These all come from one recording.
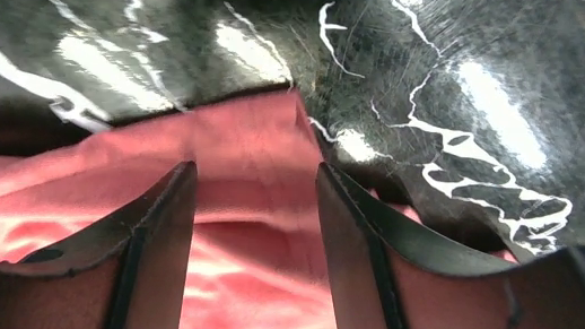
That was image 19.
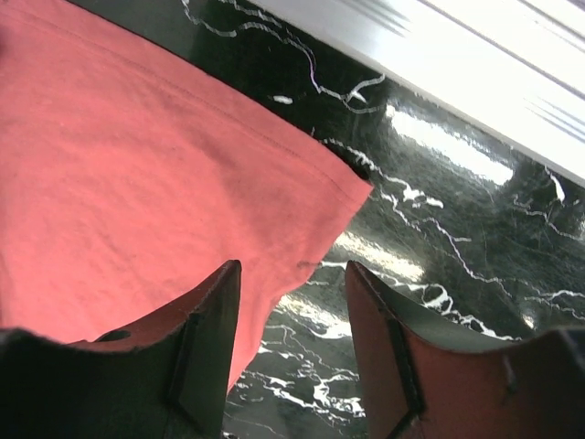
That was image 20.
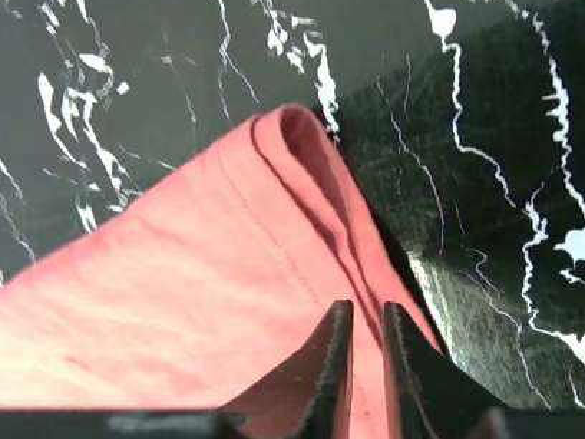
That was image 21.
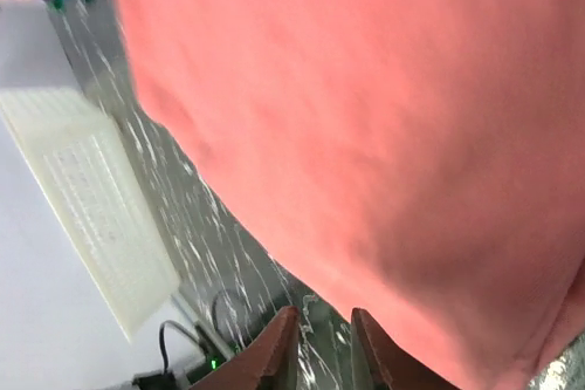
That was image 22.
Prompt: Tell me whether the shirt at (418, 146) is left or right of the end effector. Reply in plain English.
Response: Relative to the gripper, the shirt at (418, 146) is on the right.

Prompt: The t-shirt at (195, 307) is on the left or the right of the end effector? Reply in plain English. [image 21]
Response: To bring the tool in line with the t-shirt at (195, 307), nudge it left.

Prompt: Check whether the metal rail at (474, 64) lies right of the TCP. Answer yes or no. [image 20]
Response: Yes

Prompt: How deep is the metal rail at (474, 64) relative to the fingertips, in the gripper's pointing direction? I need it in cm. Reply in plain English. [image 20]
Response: Looking down the gripper's axis, the fingertips are behind the metal rail at (474, 64) by 9.9 cm.

